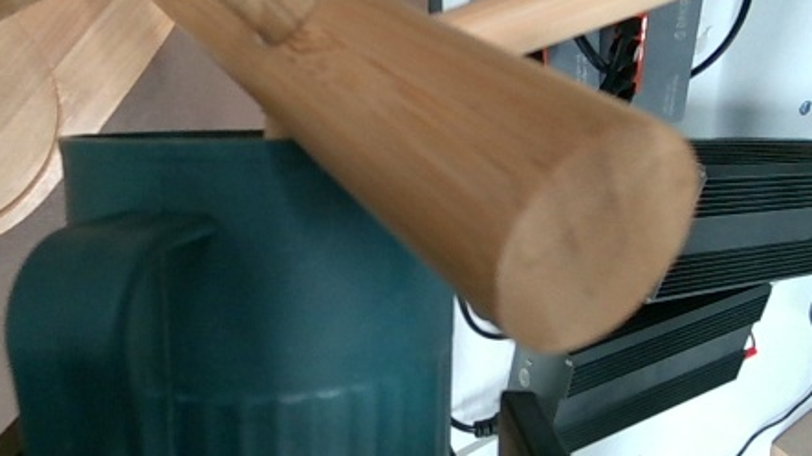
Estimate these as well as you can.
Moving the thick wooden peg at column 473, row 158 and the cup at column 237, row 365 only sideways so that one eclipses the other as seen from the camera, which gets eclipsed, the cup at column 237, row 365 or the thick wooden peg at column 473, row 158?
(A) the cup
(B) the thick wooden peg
A

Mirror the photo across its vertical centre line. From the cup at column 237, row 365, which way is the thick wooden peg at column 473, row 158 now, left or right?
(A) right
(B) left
B

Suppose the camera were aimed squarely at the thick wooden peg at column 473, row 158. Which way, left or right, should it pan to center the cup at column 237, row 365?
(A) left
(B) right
A

